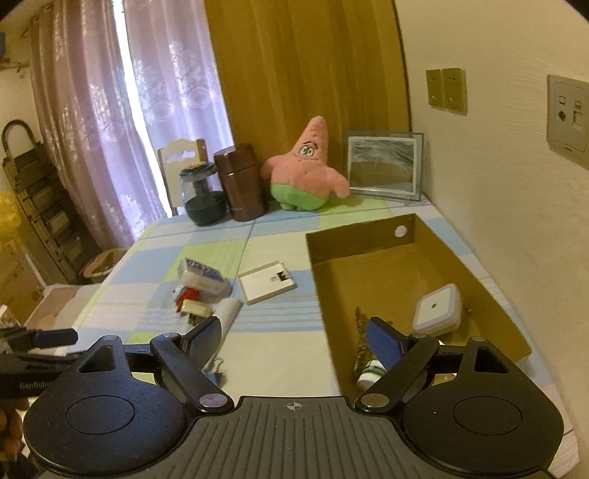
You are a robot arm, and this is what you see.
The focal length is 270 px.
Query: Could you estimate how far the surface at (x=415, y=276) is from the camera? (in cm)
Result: The depth of the surface at (x=415, y=276) is 42.3 cm.
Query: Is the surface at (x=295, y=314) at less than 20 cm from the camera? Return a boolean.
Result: false
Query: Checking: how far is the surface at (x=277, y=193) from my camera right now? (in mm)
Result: From the lens, the surface at (x=277, y=193) is about 682 mm away.
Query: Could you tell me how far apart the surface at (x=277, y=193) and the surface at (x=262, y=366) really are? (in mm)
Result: Straight-line distance, the surface at (x=277, y=193) to the surface at (x=262, y=366): 455 mm.
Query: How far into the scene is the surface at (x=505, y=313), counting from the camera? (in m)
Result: In this image, the depth of the surface at (x=505, y=313) is roughly 0.242 m.
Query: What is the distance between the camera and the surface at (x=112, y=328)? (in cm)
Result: The distance from the camera to the surface at (x=112, y=328) is 43.8 cm.
